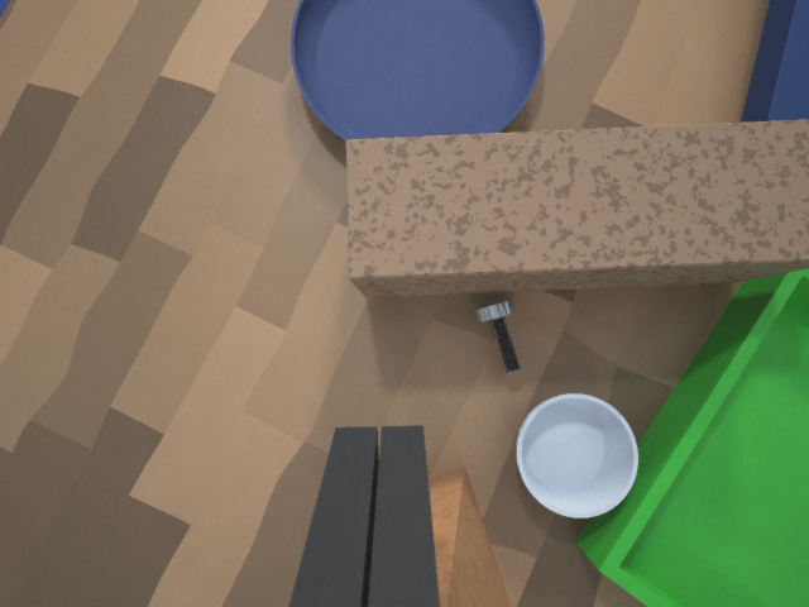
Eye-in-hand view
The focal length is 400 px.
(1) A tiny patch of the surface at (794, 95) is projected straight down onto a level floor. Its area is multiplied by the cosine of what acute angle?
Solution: 8°.
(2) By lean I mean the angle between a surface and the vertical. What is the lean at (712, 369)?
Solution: 0°.
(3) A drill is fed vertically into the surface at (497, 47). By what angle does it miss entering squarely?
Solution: 0°.
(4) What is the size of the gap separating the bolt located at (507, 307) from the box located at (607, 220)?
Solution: 6 mm.
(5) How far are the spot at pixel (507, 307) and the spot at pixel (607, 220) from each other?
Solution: 60 mm.
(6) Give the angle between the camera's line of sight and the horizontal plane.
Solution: 84°.
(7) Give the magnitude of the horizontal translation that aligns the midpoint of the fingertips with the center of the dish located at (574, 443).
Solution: 89 mm.
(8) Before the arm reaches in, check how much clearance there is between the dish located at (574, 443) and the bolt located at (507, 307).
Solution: 18 mm.
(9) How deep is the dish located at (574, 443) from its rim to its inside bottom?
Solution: 17 mm.
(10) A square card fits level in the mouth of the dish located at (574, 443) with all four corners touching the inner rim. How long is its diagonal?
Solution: 52 mm.
